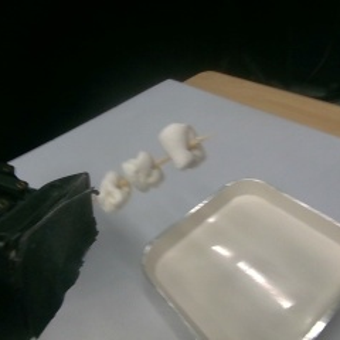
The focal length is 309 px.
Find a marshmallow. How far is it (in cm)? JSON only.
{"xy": [181, 145], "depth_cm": 17.0}
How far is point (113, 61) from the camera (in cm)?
112.8
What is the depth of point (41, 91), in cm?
100.0
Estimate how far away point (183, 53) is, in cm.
131.8
